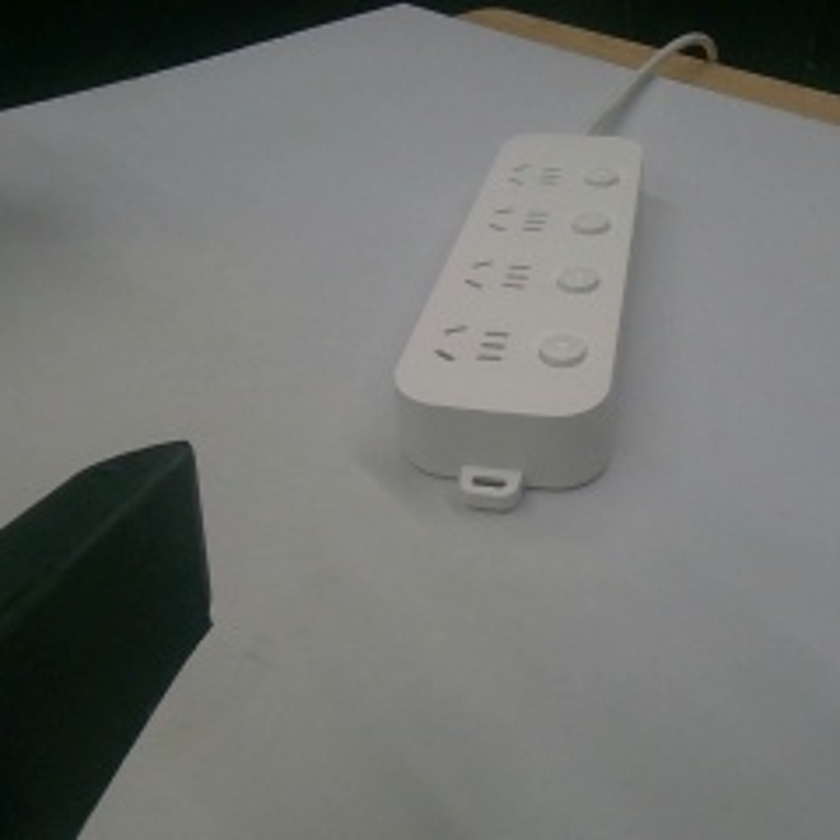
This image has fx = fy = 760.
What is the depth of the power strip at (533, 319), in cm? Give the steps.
Real span ≈ 6.6 cm
Edges: (425, 307), (620, 330)
Span in the image = √((620 - 425)² + (330 - 307)²) = 196 px
Depth = focal length · real span / span in the image = 760 · 6.6 / 196 = 25.6 cm
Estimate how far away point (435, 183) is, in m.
0.405
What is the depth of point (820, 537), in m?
0.222
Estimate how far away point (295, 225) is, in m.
0.377
